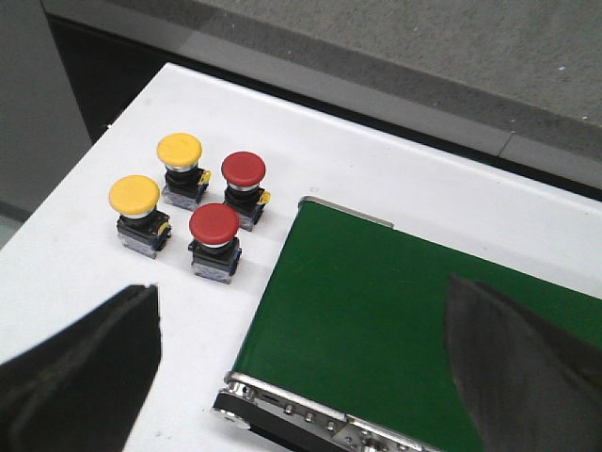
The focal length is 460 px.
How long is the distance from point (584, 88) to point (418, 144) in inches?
6.86

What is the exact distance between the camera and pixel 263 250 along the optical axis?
43.0 cm

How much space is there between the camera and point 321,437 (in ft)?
0.997

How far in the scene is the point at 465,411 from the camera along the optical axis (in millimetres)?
302

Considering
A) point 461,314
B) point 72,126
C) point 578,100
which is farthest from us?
point 72,126

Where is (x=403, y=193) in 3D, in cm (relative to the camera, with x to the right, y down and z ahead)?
(10.8, -1.2, 49.1)

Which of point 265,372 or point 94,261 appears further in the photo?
point 94,261

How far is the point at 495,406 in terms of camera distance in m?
0.089

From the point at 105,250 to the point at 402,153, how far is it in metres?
0.326

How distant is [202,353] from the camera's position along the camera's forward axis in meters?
0.370

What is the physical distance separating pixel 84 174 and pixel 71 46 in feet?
0.884

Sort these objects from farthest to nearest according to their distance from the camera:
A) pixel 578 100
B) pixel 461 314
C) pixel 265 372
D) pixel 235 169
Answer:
pixel 578 100 > pixel 235 169 > pixel 265 372 > pixel 461 314

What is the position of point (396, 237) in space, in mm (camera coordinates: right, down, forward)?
(77, 27, 375)

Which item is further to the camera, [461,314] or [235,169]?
[235,169]

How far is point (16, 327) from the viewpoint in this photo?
367mm

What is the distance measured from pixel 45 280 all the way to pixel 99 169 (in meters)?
0.123

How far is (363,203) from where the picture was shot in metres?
0.478

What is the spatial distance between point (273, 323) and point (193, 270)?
119 millimetres

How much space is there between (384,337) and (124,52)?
0.495 meters

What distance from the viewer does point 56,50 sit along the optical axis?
0.645 metres

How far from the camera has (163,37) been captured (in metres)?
0.560

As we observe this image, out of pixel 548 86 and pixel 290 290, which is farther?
pixel 548 86

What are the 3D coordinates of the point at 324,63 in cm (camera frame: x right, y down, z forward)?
(2.5, -15.4, 50.5)
